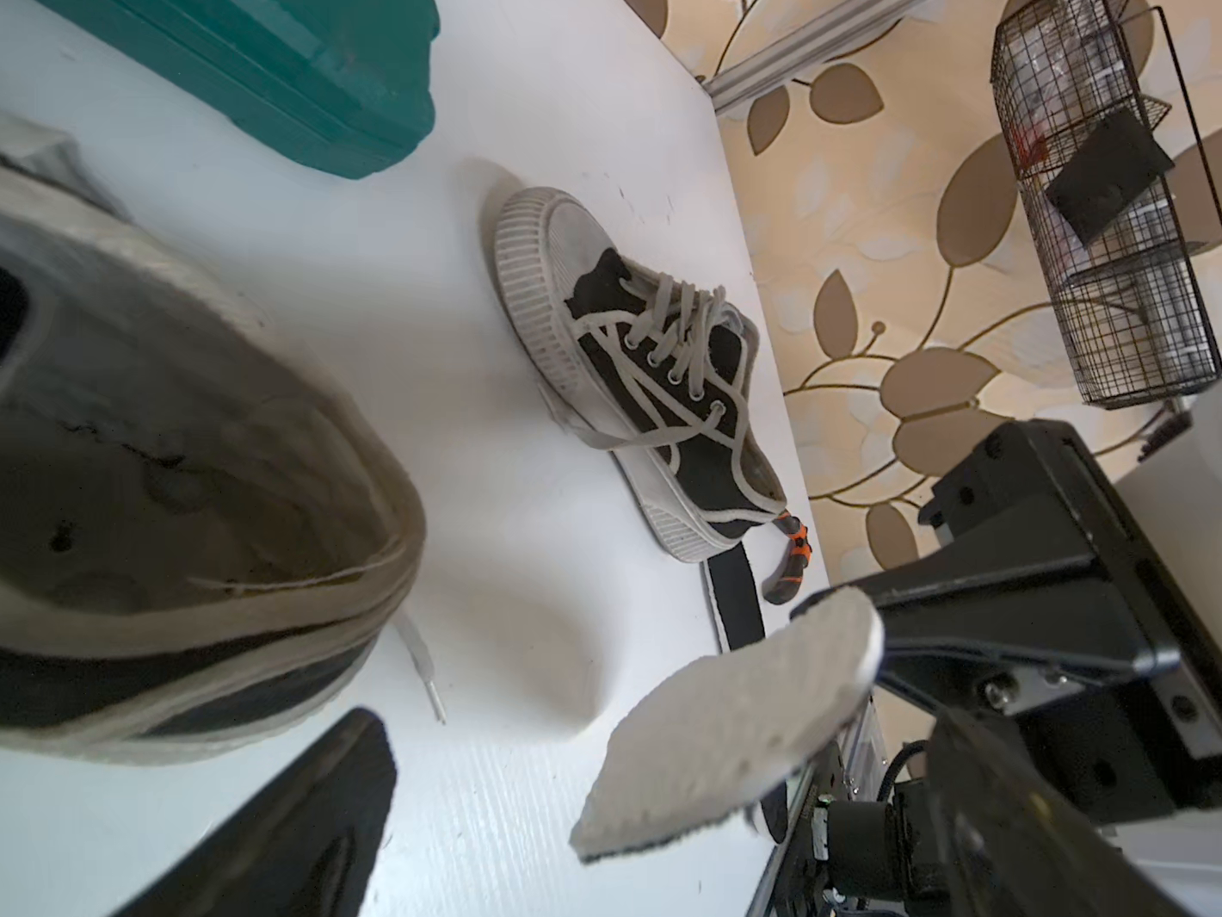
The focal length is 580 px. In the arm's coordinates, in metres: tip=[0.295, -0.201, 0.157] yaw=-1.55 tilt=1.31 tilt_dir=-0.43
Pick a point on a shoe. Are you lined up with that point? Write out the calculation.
Shoe: at (101, 479)
Going straight down, the gripper lands at: (215, 772)
Error right in the image ≈ -0.057 m
Error up in the image ≈ 0.051 m
Image right, in the arm's axes = (cos(yaw), sin(yaw)) = (cos(-1.55), sin(-1.55)) = (0.021, -1.000)
Image up, in the arm's axes = (-sin(yaw), cos(yaw)) = (1.000, 0.021)
Move = error right × image right + error up × image up = -0.057 × (0.021, -1.000) + 0.051 × (1.000, 0.021) = (0.050, 0.058) m
New position = tip + move = (0.295, -0.201) + (0.050, 0.058) = (0.345, -0.143) m
Distance to move = √(0.050² + 0.058²) = 0.077 m
Lined up (within 0.02 m)? 0.077 ≥ 0.02, so no
